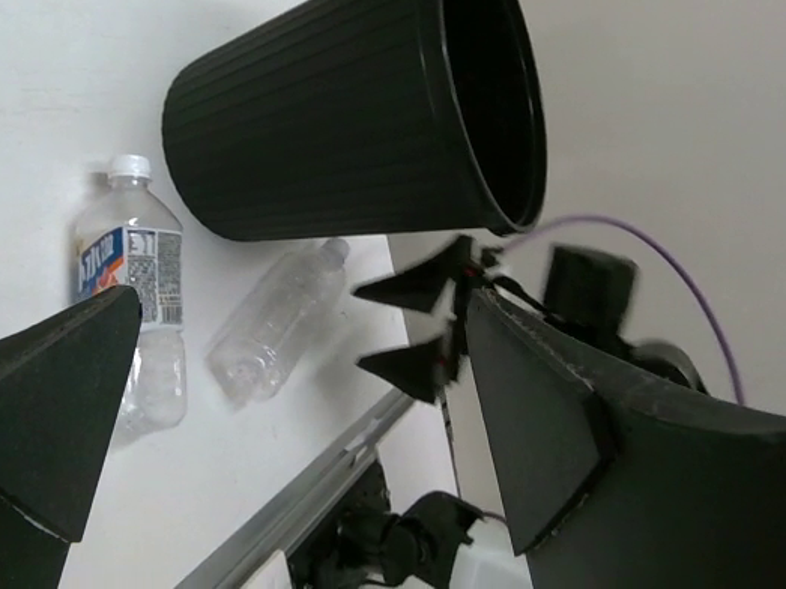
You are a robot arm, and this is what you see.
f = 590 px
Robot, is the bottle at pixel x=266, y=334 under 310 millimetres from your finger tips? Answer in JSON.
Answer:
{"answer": false}
